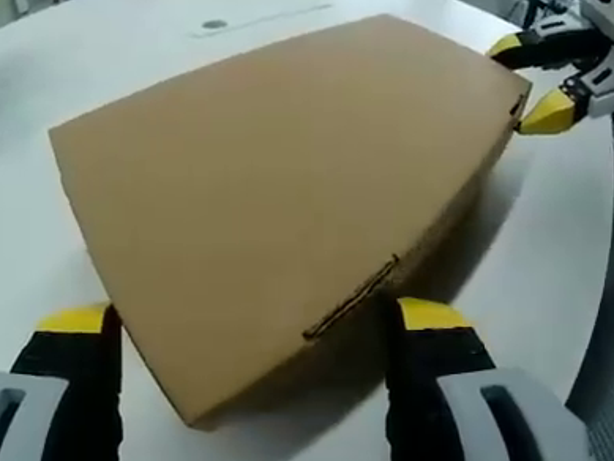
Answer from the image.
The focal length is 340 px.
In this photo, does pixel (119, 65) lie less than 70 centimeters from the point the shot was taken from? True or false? True
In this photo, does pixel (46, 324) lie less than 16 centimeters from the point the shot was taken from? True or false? True
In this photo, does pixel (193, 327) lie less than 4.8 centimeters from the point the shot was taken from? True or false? False
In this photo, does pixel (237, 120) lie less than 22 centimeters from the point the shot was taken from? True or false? True
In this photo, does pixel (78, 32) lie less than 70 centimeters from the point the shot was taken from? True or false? True
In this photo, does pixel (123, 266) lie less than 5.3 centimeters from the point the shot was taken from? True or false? False
